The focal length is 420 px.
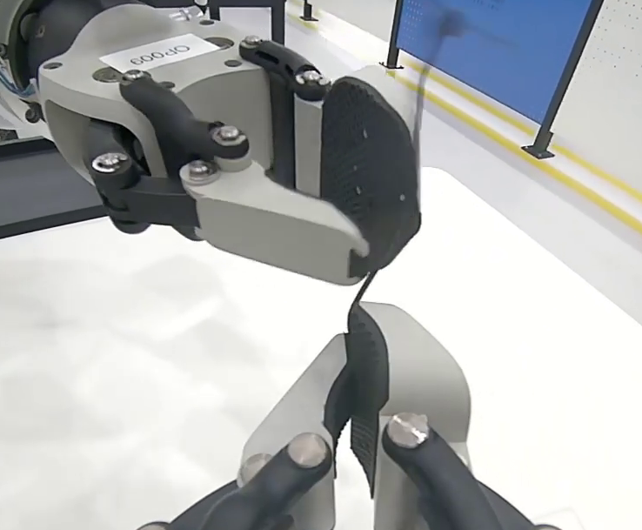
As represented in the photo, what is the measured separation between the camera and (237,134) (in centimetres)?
12.6

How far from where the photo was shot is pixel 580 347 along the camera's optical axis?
1.217 feet

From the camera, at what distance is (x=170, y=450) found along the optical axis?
283 millimetres

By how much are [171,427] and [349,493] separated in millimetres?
131

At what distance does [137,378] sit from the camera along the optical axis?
12.86 inches

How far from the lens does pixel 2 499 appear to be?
255 mm

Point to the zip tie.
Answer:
(357, 296)

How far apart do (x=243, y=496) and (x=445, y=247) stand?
43.4 centimetres

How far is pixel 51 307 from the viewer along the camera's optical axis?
0.380m

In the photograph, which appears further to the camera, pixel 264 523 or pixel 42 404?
pixel 42 404

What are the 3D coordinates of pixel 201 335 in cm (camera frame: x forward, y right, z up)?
(36.0, -10.3, -6.4)

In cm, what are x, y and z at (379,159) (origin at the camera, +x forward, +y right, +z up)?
(11.8, 1.5, 2.7)

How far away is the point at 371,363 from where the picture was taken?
0.323ft

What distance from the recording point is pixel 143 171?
13.0cm

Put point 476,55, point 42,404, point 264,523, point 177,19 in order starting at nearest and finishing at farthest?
point 264,523 < point 177,19 < point 42,404 < point 476,55

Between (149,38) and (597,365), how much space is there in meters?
0.406

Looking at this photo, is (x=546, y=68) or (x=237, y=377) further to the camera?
(x=546, y=68)

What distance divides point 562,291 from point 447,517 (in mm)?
440
